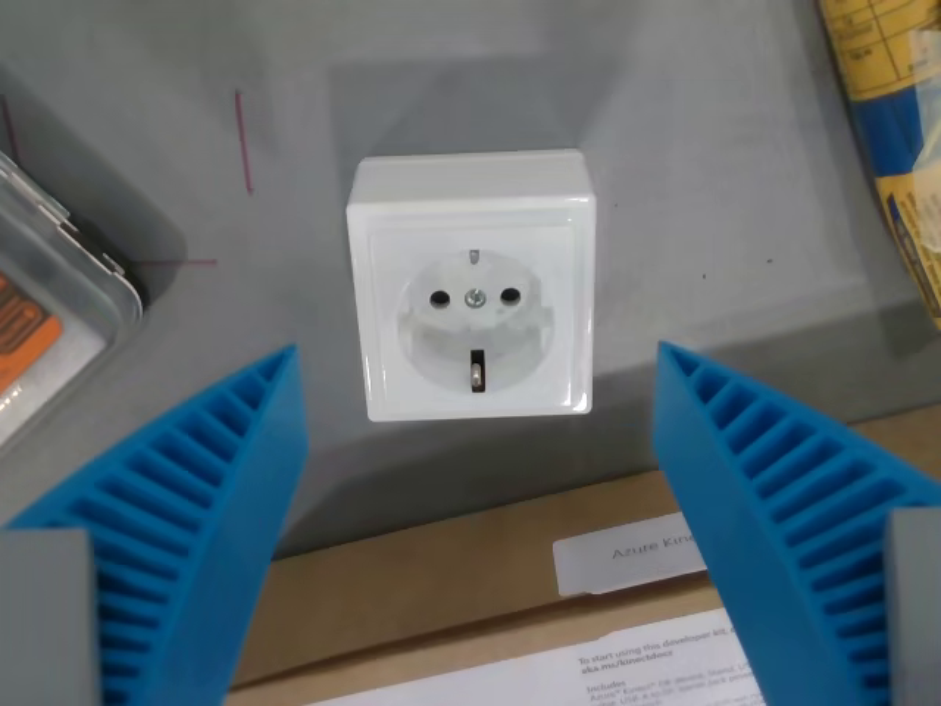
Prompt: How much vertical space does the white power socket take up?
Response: 5.1 cm

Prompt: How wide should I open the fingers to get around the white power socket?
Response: 6.0 cm

